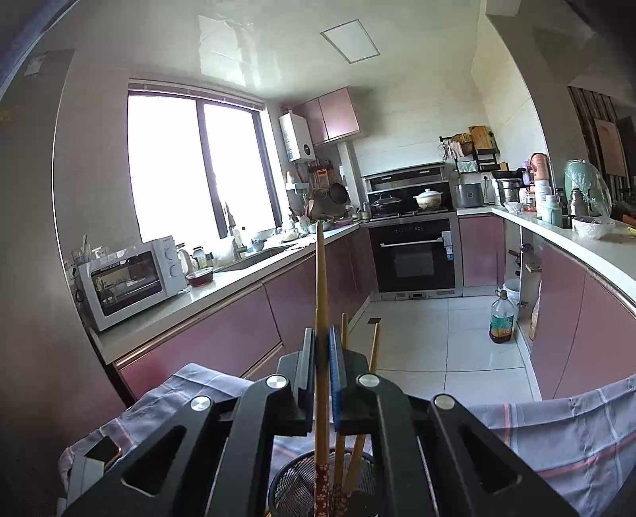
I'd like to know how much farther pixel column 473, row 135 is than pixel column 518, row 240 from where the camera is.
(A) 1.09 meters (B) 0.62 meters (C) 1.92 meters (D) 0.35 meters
(B)
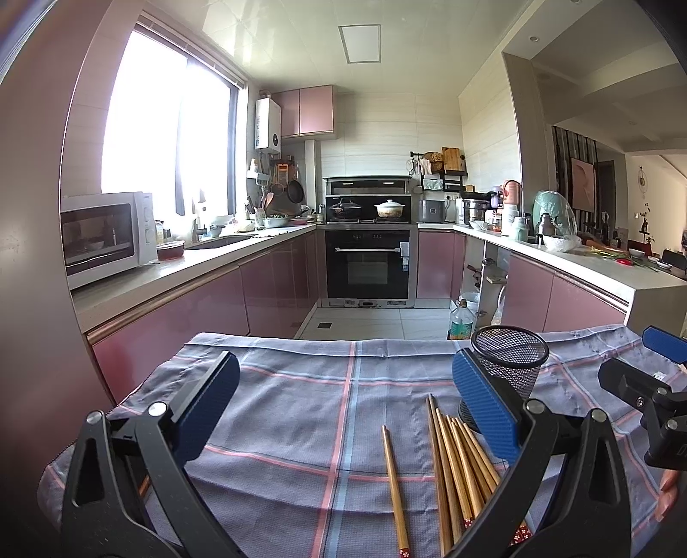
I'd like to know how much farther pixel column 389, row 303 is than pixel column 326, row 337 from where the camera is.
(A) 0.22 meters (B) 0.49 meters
(B)
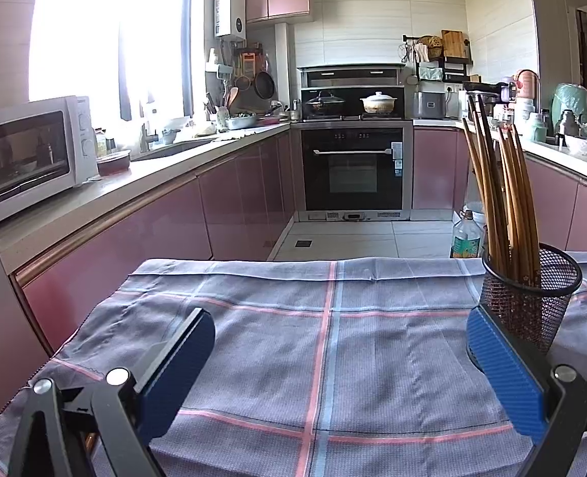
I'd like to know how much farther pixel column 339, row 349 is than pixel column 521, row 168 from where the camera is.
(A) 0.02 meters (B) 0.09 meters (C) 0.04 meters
(B)
